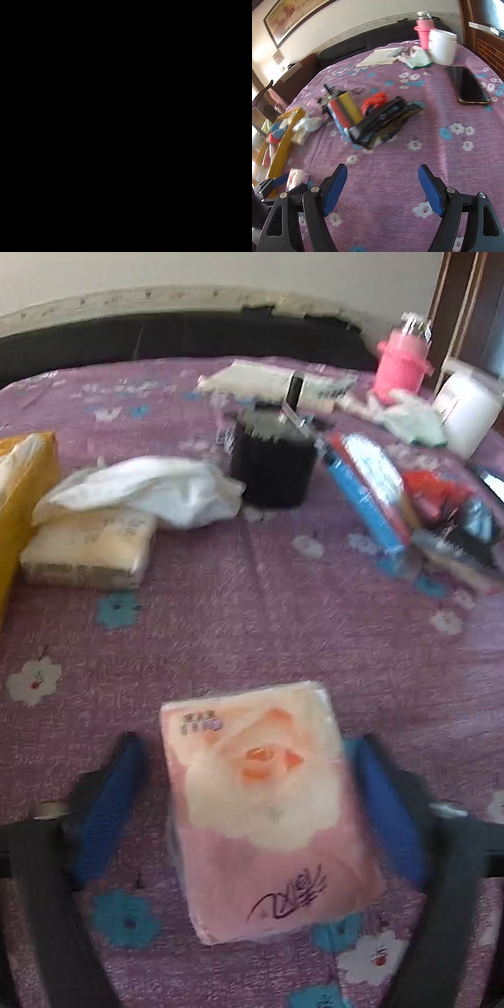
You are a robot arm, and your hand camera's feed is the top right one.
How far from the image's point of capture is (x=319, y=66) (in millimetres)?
1583

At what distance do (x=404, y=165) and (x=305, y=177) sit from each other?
0.631 ft

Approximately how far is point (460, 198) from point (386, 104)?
0.168 m

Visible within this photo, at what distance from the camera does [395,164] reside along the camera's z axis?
16.4 centimetres

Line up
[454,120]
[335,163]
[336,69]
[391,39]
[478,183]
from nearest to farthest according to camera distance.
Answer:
[478,183] < [454,120] < [335,163] < [336,69] < [391,39]

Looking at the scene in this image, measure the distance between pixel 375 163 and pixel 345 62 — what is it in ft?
2.113

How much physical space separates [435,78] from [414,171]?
23.0cm

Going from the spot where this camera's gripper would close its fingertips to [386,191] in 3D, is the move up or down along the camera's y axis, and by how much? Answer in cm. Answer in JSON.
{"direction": "down", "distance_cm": 4.3}

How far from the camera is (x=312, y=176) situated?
0.197m

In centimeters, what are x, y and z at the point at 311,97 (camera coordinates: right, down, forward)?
(-28.6, -12.8, 44.8)

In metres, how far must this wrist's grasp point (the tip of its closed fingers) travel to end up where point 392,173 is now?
0.040

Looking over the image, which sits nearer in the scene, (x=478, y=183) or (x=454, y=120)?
(x=478, y=183)

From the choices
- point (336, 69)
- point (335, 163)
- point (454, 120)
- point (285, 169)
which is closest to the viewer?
point (454, 120)

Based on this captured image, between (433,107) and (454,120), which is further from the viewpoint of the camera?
(433,107)

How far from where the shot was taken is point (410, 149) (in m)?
0.172

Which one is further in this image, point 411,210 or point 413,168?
point 413,168

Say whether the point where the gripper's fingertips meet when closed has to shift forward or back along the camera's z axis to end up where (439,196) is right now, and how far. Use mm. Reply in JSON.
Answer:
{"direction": "back", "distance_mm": 67}

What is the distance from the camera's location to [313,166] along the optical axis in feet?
0.700

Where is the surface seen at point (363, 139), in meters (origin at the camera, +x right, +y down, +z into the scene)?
(-0.021, 0.020, 0.172)

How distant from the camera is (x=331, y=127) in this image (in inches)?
10.63

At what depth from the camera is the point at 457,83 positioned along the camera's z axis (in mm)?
220

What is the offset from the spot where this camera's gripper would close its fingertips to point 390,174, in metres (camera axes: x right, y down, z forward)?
(0.012, 0.023, 0.031)

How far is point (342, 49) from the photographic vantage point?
1.335 meters

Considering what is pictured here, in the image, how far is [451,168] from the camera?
13.1cm

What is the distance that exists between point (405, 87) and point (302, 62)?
1.804m

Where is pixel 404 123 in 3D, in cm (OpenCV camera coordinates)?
(4.7, -0.4, 20.5)

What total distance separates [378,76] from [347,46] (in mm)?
1381
